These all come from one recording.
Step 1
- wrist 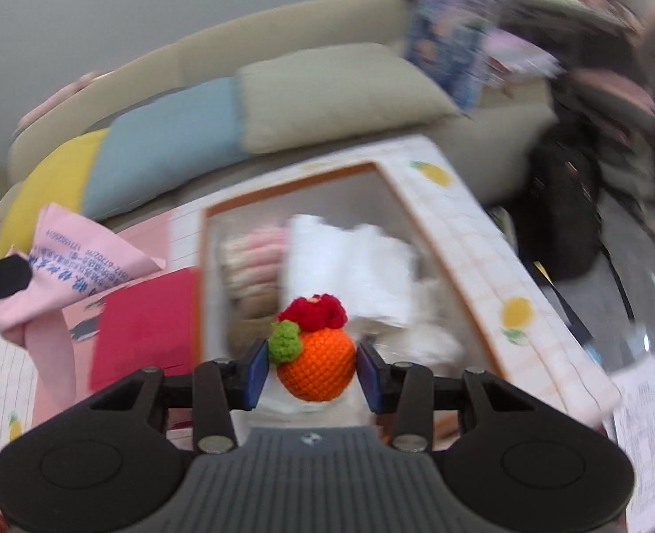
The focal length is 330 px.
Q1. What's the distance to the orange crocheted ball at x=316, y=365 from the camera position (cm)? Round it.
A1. About 13 centimeters.

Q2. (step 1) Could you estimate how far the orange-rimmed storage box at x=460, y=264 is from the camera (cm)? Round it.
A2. About 40 centimeters.

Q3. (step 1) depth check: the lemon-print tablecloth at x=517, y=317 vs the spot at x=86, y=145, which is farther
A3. The spot at x=86, y=145.

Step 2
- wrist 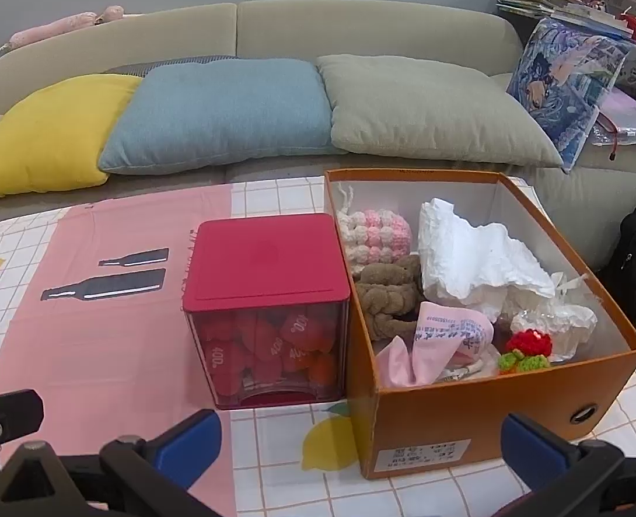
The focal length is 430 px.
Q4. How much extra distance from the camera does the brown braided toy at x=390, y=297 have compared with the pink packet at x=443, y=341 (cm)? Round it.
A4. About 8 centimeters.

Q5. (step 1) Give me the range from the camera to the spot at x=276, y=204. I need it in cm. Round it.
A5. About 39 centimeters.

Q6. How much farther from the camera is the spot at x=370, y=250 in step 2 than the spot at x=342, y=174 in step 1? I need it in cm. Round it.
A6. 9 centimeters.

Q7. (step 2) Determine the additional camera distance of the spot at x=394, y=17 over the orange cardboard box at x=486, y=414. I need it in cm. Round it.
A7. About 102 centimeters.

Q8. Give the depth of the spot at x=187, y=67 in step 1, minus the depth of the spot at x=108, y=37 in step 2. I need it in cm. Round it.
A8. -19 centimeters.

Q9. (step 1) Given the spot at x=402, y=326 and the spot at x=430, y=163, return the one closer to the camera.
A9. The spot at x=402, y=326.

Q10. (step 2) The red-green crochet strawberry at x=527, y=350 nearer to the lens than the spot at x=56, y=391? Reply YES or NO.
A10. YES.

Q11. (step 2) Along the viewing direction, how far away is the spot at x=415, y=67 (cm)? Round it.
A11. About 91 centimeters.

